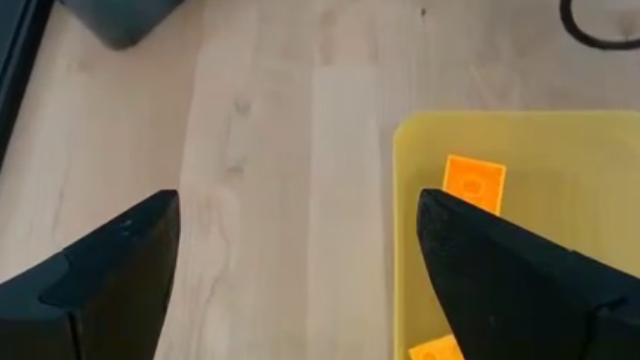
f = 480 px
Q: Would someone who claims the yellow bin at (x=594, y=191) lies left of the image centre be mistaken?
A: Yes.
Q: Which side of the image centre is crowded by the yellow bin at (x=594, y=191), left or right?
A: Right.
